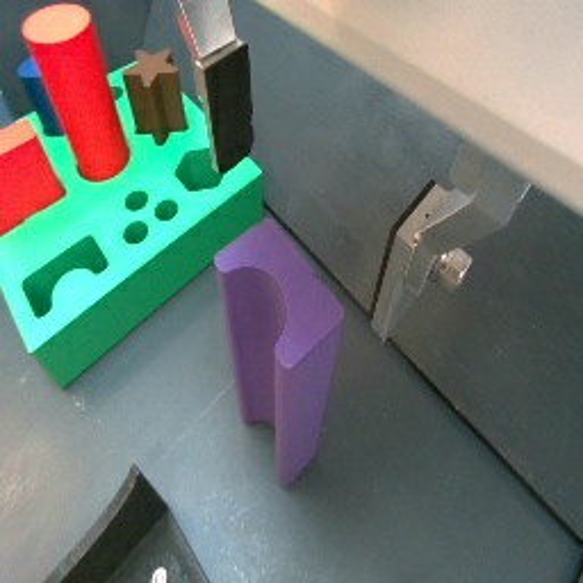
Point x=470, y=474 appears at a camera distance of 27.5 centimeters.
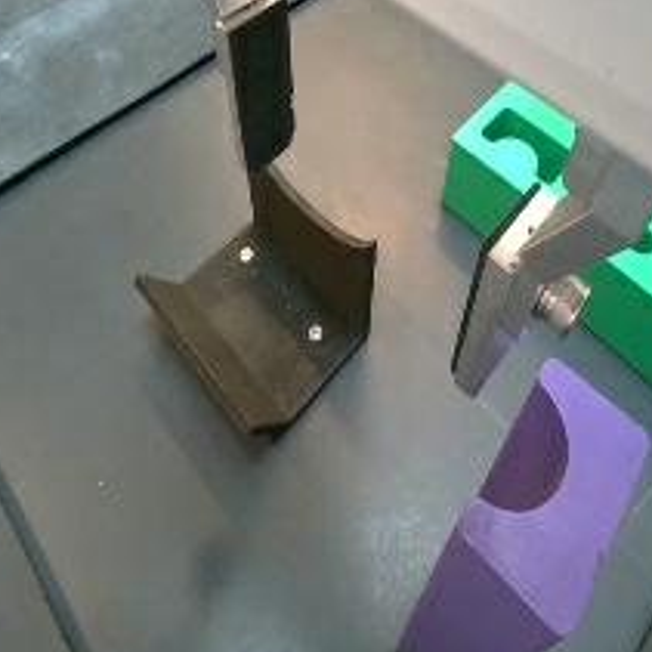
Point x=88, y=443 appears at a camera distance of 30.8 centimeters.
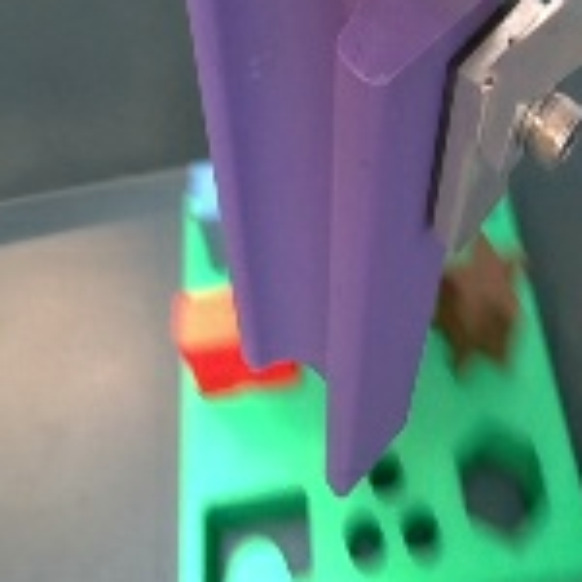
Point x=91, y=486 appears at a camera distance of 43.0 centimeters.
